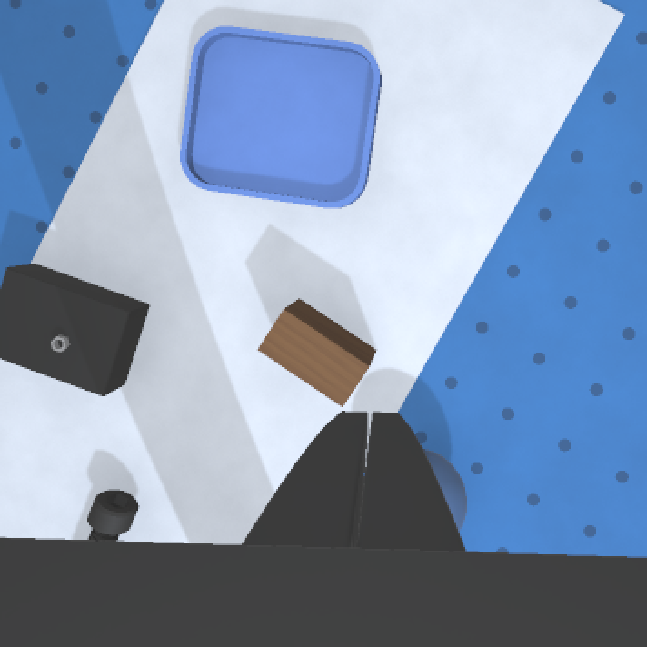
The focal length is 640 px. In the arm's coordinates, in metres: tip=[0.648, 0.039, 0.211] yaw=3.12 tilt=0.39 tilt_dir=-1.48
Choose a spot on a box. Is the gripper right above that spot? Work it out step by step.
Box: at (71, 315)
Going straight down, the gripper lands at: (417, 272)
Error right in the picture ≈ -0.235 m
Error up in the picture ≈ -0.033 m
Picture right, in the arm's axes = (cos(yaw), sin(yaw)) = (cos(3.12), sin(3.12)) = (-1.000, 0.022)
Picture up, in the arm's axes = (-sin(yaw), cos(yaw)) = (-0.022, -1.000)
Move = error right * picture right + error up * picture up = -0.235 * (-1.000, 0.022) + (-0.033) * (-0.022, -1.000) = (0.236, 0.028) m
Goal = tip + move = (0.648, 0.039) + (0.236, 0.028) = (0.884, 0.067) m
Length of the move = sqrt(0.236^2 + 0.028^2) = 0.238 m
Lined up (within 0.02 m)? 0.238 >= 0.02, so no
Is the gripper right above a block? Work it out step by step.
Block: at (318, 351)
Going straight down, the gripper lands at: (417, 272)
Error right in the picture ≈ -0.061 m
Error up in the picture ≈ -0.048 m
Picture right, in the arm's axes = (cos(yaw), sin(yaw)) = (cos(3.12), sin(3.12)) = (-1.000, 0.022)
Picture up, in the arm's axes = (-sin(yaw), cos(yaw)) = (-0.022, -1.000)
Move = error right * picture right + error up * picture up = -0.061 * (-1.000, 0.022) + (-0.048) * (-0.022, -1.000) = (0.062, 0.047) m
Goal = tip + move = (0.648, 0.039) + (0.062, 0.047) = (0.710, 0.086) m
Length of the move = sqrt(0.062^2 + 0.047^2) = 0.078 m
Lined up (within 0.02 m)? 0.078 >= 0.02, so no
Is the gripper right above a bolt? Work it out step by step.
Bolt: at (111, 515)
Going straight down, the gripper lands at: (417, 272)
Error right in the picture ≈ -0.208 m
Error up in the picture ≈ -0.173 m
Picture right, in the arm's axes = (cos(yaw), sin(yaw)) = (cos(3.12), sin(3.12)) = (-1.000, 0.022)
Picture up, in the arm's axes = (-sin(yaw), cos(yaw)) = (-0.022, -1.000)
Move = error right * picture right + error up * picture up = -0.208 * (-1.000, 0.022) + (-0.173) * (-0.022, -1.000) = (0.212, 0.168) m
Goal = tip + move = (0.648, 0.039) + (0.212, 0.168) = (0.860, 0.207) m
Length of the move = sqrt(0.212^2 + 0.168^2) = 0.270 m
Lined up (within 0.02 m)? 0.270 >= 0.02, so no
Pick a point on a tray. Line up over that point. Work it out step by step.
Tray: at (280, 117)
Going straight down, the gripper lands at: (417, 272)
Error right in the picture ≈ -0.098 m
Error up in the picture ≈ 0.108 m
Picture right, in the arm's axes = (cos(yaw), sin(yaw)) = (cos(3.12), sin(3.12)) = (-1.000, 0.022)
Picture up, in the arm's axes = (-sin(yaw), cos(yaw)) = (-0.022, -1.000)
Move = error right * picture right + error up * picture up = -0.098 * (-1.000, 0.022) + 0.108 * (-0.022, -1.000) = (0.096, -0.110) m
Goal = tip + move = (0.648, 0.039) + (0.096, -0.110) = (0.744, -0.071) m
Length of the move = sqrt(0.096^2 + (-0.110)^2) = 0.146 m
Lined up before the move (within 0.02 m)? 0.146 >= 0.02, so no
